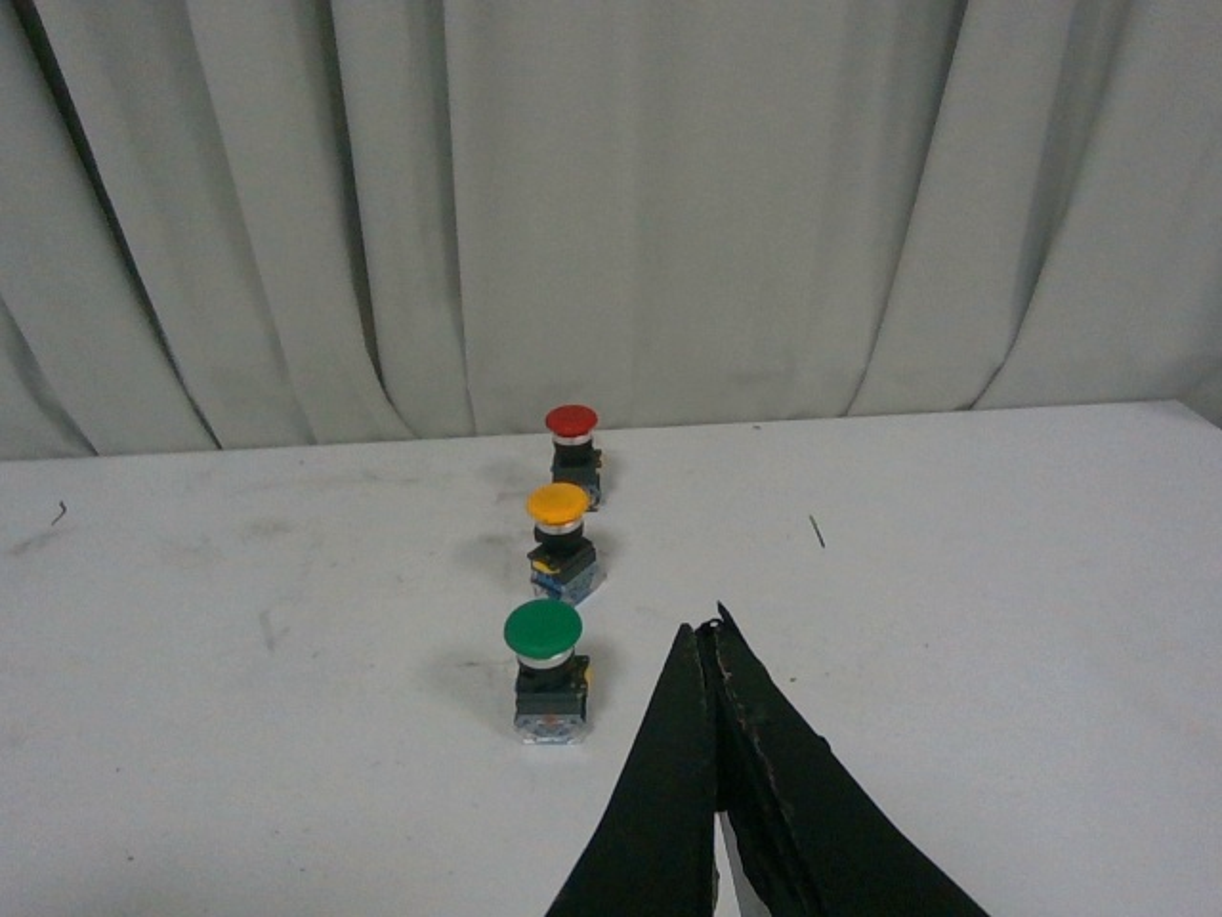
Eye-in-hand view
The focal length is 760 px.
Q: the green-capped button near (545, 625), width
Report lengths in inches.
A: 1.5 inches
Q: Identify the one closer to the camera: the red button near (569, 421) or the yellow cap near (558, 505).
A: the yellow cap
